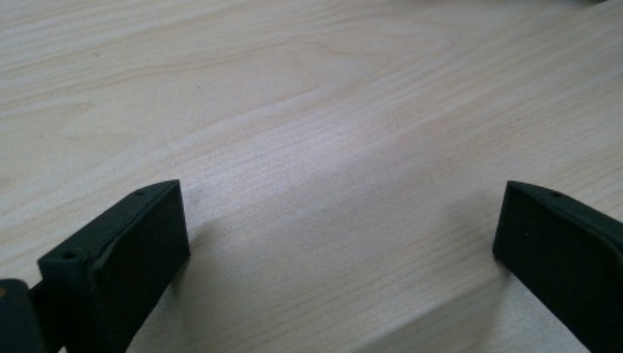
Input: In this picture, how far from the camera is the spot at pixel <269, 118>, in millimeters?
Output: about 83 mm
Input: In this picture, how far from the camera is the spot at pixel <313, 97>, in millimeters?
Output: about 86 mm
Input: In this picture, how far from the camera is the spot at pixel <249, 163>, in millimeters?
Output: about 77 mm
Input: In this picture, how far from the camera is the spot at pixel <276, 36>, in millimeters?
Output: about 98 mm
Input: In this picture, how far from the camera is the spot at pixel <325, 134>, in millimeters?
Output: about 81 mm
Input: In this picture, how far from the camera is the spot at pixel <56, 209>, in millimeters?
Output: about 71 mm
